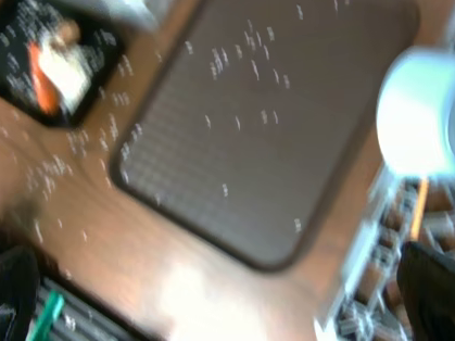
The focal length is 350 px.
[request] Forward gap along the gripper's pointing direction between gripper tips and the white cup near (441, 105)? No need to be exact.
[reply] 0.19 m
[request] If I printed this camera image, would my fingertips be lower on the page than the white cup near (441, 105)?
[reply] Yes
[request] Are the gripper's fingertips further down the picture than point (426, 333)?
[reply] No
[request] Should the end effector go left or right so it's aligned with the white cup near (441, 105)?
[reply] Right
